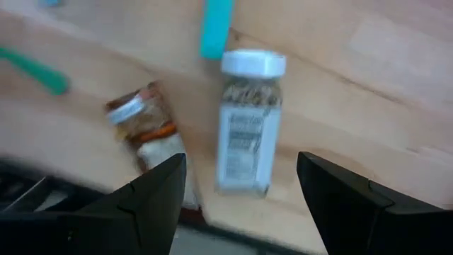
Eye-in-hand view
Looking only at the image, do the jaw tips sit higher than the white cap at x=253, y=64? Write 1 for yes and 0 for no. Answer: 0
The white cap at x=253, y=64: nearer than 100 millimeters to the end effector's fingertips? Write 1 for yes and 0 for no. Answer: 1
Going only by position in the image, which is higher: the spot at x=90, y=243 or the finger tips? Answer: the finger tips
